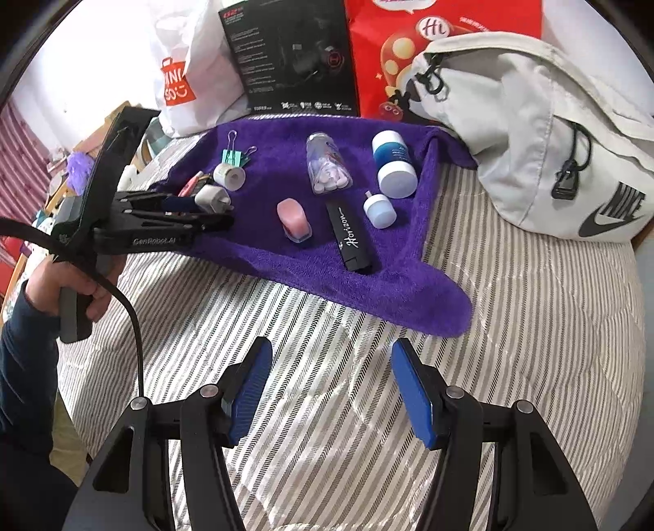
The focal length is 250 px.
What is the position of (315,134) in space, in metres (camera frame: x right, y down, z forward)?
(-0.019, -0.164, 0.254)

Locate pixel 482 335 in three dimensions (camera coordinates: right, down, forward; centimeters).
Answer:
(11.3, 4.4, 16.2)

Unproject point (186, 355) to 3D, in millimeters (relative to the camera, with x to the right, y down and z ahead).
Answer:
(-129, 69, 189)

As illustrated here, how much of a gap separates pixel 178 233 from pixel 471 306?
0.732 ft

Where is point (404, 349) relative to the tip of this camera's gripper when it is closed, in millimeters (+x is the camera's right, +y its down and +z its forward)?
(31, -5, -24)

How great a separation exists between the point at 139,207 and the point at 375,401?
0.271 meters

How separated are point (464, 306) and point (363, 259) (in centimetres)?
8.3

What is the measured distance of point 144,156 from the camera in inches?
17.66

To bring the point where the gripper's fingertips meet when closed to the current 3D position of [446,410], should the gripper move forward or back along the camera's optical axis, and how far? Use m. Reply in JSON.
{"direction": "back", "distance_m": 0.061}

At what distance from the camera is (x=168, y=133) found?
0.405m

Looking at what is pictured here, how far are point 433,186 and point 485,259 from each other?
0.257 feet

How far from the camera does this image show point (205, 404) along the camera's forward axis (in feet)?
0.215

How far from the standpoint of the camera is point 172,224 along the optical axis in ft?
0.526

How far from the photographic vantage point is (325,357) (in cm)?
17.4

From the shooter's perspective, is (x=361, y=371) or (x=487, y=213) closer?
(x=361, y=371)

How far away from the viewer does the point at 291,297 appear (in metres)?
0.200

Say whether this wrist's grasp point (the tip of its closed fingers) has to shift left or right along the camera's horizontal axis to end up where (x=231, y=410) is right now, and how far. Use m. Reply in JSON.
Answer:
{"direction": "left", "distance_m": 0.033}

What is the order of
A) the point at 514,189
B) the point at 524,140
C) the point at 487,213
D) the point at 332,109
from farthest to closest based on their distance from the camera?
1. the point at 332,109
2. the point at 487,213
3. the point at 514,189
4. the point at 524,140

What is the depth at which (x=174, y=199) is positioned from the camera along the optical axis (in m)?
0.223

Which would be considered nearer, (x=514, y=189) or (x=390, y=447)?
(x=390, y=447)

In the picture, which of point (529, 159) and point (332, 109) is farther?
point (332, 109)

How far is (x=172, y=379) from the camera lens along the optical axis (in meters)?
0.178

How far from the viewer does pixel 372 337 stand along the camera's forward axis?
0.175 m

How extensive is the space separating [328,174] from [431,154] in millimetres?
106

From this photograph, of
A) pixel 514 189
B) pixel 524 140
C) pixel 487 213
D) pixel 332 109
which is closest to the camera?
pixel 524 140

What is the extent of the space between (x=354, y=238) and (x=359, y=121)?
0.536ft

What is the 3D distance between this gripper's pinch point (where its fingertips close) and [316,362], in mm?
52
